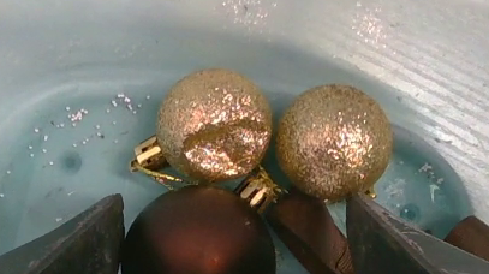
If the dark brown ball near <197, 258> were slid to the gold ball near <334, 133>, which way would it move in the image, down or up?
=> up
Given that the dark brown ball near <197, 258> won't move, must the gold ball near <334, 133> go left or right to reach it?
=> left
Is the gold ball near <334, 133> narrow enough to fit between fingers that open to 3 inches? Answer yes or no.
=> yes
